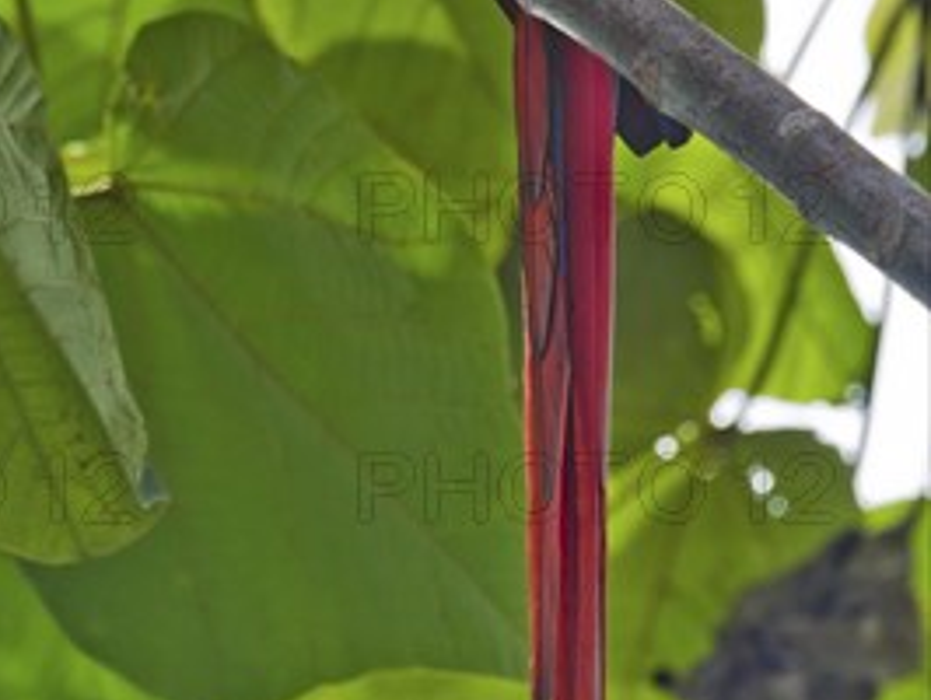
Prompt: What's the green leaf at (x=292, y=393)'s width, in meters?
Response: The green leaf at (x=292, y=393) has a width of 0.244 meters.

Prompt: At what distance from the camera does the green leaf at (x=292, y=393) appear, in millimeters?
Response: From where the picture was taken, the green leaf at (x=292, y=393) is about 2109 millimeters away.

